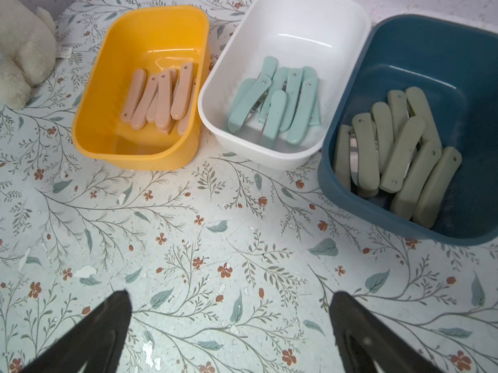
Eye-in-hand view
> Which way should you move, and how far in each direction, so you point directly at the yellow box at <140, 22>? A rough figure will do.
152 mm left / 156 mm up
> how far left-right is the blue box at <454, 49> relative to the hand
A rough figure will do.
278 mm right
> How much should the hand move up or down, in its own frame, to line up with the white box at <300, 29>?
145 mm up
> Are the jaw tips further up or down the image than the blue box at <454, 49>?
down
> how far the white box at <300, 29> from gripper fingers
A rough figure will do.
393 mm
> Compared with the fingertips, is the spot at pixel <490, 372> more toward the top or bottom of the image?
bottom
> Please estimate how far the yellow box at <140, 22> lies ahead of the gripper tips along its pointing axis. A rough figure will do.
358 mm
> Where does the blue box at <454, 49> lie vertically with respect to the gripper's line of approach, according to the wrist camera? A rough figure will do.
112 mm up
